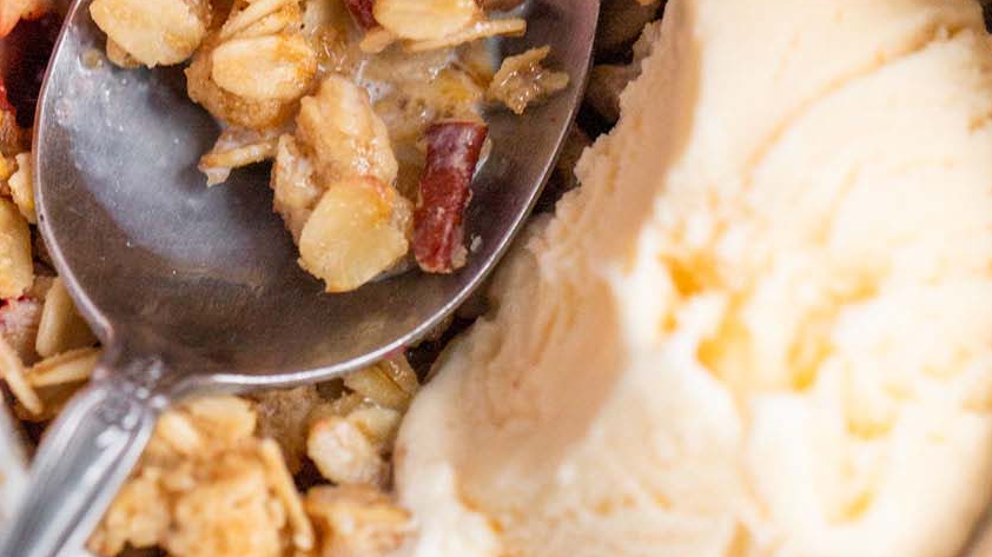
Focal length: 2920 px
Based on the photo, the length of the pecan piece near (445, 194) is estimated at 1.1 cm.
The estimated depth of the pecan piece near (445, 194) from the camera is 21.0 cm.
